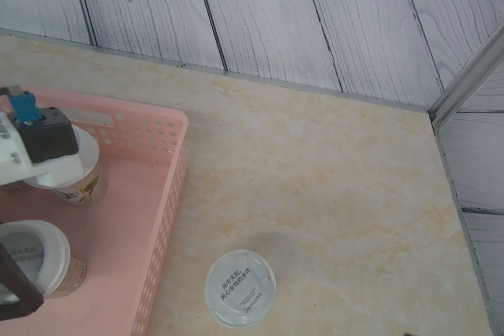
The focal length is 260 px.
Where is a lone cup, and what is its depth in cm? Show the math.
Location: (240, 294)
Endpoints: (203, 289), (276, 289)
Apparent span = 276 - 203 = 73 px
True span ≈ 7.1 cm
Distance = focal length × true span / apparent span = 260 × 7.1 / 73 = 25.3 cm
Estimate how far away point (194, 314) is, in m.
0.290
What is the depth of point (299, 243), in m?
0.352
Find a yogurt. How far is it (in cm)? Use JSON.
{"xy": [24, 255], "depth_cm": 22.1}
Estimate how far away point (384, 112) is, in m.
0.509
